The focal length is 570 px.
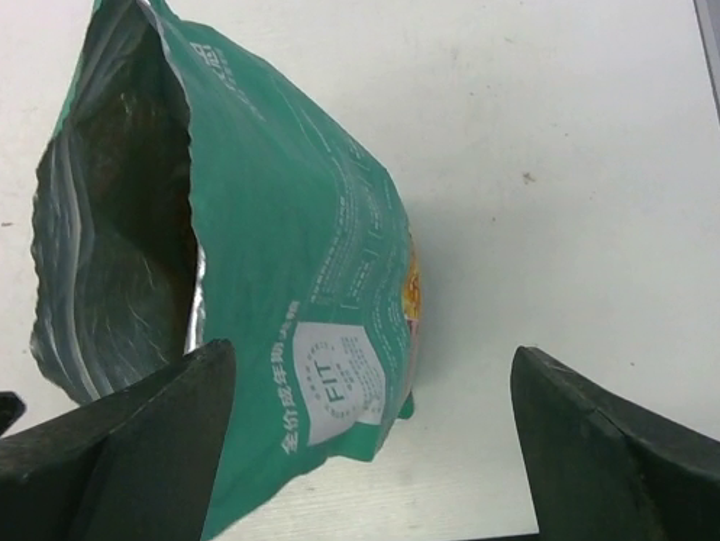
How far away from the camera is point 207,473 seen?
0.417ft

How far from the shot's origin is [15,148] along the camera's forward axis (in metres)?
0.60

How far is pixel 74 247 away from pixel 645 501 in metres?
0.18

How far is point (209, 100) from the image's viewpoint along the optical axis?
17.4 cm

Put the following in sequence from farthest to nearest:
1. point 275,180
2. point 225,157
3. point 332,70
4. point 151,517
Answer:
point 332,70 → point 275,180 → point 225,157 → point 151,517

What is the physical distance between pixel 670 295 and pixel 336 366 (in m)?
0.37

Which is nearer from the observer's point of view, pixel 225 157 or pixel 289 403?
pixel 225 157

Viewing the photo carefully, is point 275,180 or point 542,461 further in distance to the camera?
point 275,180

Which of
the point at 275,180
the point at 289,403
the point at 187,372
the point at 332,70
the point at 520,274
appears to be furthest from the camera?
the point at 332,70

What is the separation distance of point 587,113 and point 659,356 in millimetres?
232

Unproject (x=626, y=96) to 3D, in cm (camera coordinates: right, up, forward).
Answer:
(25.1, 16.4, 52.8)

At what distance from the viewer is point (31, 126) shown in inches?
23.88

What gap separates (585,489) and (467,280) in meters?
0.43

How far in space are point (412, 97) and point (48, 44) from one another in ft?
1.29

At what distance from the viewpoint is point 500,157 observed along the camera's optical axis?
1.757 ft

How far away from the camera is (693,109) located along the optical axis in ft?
1.70

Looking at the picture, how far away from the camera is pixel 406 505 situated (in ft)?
1.64

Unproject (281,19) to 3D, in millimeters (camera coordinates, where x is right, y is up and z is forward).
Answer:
(-79, 255, 587)

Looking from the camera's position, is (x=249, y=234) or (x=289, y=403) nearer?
(x=249, y=234)

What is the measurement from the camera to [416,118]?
1.812 ft

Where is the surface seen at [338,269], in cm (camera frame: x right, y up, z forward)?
(-0.9, 0.1, 25.6)

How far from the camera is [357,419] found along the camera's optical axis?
0.27 meters

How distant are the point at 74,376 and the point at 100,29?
112mm
